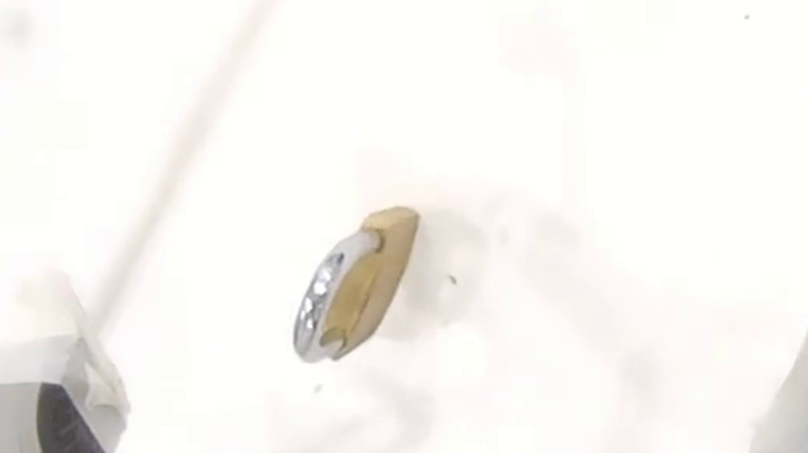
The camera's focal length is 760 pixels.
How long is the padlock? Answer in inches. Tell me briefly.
Estimated 2.0 inches.

